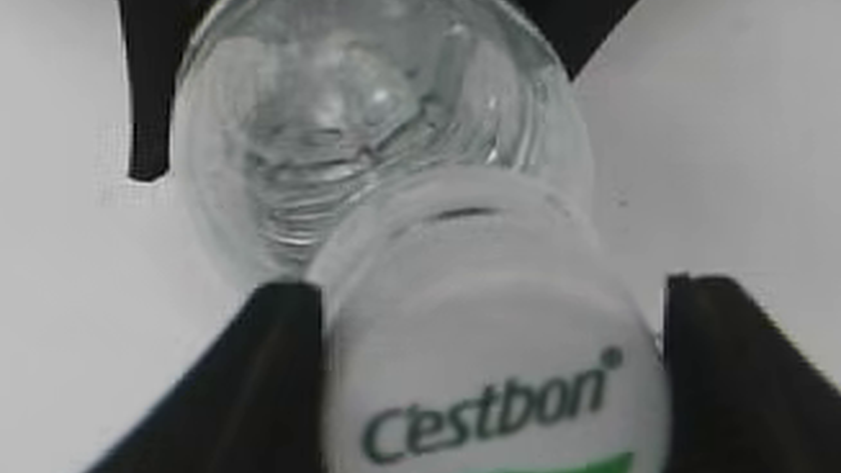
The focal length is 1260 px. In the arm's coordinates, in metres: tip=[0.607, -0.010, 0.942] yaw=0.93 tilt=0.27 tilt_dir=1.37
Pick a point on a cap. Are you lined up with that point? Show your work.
Cap: at (492, 438)
Spot straight below the gripper: (498, 382)
Offset right in the image ≈ -0.004 m
Offset up in the image ≈ 0.004 m
Image right, in the arm's axes = (cos(yaw), sin(yaw)) = (cos(0.93), sin(0.93)) = (0.598, 0.802)
Image up, in the arm's axes = (-sin(yaw), cos(yaw)) = (-0.802, 0.598)
Move = offset right × image right + offset up × image up = -0.004 × (0.598, 0.802) + 0.004 × (-0.802, 0.598) = (-0.006, -0.001) m
New position = tip + move = (0.607, -0.010) + (-0.006, -0.001) = (0.601, -0.011) m
Length of the move = √((-0.006)² + (-0.001)²) = 0.006 m
Lined up (within 0.02 m)? 0.006 < 0.02, so yes
